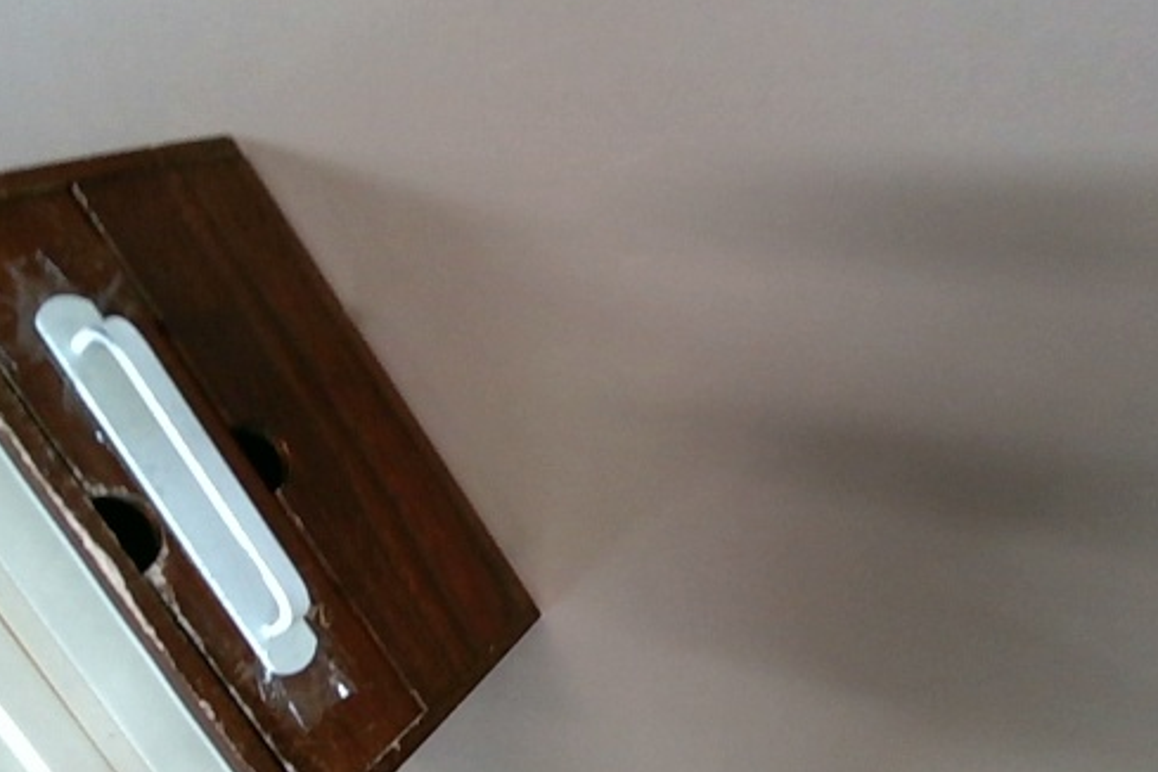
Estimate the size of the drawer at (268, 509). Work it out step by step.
Physical size ≈ 34.4 cm
Edges: (31, 171), (427, 735)
Size in the image = √((427 − 31)² + (735 − 171)²) = 689 px
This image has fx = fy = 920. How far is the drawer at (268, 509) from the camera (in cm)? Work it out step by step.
Depth = focal length × physical size ÷ size in the image = 920 × 34.4 ÷ 689 = 45.9 cm
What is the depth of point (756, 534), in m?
0.483
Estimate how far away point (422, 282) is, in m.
0.513
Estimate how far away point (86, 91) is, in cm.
57.3
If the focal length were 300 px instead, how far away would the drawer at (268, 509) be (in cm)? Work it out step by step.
Depth = focal length × physical size ÷ size in the image = 300 × 34.4 ÷ 689 = 15.0 cm
